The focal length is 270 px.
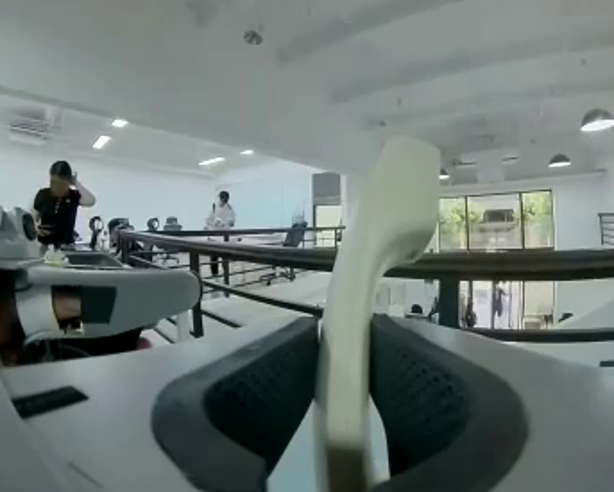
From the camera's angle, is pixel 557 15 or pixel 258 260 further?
pixel 557 15

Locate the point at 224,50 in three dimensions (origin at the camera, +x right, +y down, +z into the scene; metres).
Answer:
(-1.250, -2.615, 3.094)

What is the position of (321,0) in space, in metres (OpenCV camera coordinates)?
(0.069, -2.919, 2.411)

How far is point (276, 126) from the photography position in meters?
4.207

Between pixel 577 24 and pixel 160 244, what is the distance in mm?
5329

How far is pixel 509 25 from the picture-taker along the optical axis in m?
2.156

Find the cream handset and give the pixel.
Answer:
(378, 251)

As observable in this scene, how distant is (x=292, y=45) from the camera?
3.370 m

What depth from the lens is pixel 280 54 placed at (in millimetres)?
3585

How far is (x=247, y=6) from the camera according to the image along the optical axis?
2.403 metres

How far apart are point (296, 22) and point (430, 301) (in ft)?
26.021

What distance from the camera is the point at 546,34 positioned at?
6.731ft

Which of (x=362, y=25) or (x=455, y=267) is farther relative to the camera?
(x=362, y=25)

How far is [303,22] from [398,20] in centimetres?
129.8

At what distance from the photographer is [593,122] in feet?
6.779

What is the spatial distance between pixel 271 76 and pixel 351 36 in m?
1.470

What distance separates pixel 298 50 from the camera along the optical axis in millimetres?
3393

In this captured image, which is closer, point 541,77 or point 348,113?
point 541,77
